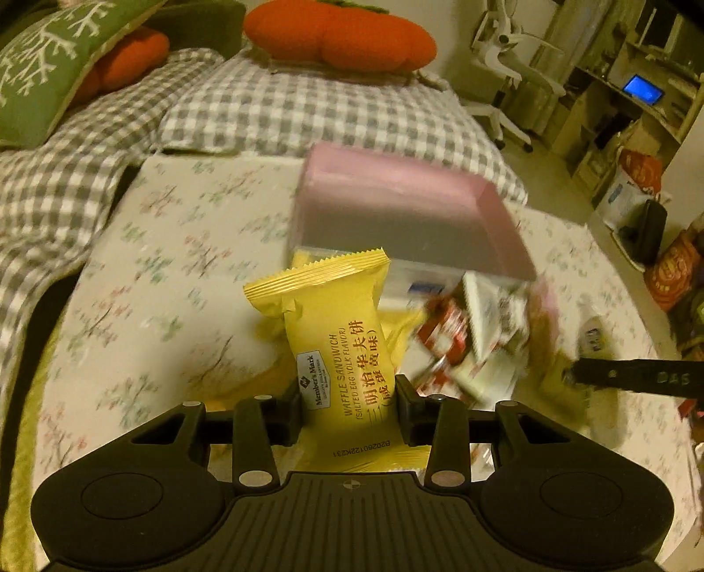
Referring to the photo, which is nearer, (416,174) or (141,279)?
(141,279)

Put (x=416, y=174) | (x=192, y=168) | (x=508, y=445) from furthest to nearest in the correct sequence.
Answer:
(x=416, y=174) > (x=192, y=168) > (x=508, y=445)

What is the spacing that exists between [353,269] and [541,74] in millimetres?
1850

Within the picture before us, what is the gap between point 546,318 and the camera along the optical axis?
0.245 meters

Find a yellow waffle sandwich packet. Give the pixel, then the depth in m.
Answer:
[336,347], 0.129 m

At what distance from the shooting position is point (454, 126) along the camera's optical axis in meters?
0.457

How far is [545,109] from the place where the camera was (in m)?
1.693

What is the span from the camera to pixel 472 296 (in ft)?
0.911

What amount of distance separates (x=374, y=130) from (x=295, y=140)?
11.4 centimetres

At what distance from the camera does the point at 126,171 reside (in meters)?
0.304

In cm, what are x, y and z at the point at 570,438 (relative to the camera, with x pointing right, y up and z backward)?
(5.6, -3.4, -6.6)

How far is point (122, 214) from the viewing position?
0.293 meters

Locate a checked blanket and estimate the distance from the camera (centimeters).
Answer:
(307, 110), 39.8 centimeters

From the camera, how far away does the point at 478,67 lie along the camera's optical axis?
1686mm

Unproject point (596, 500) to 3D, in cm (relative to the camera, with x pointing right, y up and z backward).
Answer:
(4.8, -3.9, -4.2)

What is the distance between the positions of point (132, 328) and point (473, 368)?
28.6 centimetres

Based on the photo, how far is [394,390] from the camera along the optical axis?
4.99 inches

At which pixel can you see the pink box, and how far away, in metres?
[396,219], 0.380 metres

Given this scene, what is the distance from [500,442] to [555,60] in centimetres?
247.6

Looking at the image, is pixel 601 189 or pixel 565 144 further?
pixel 565 144
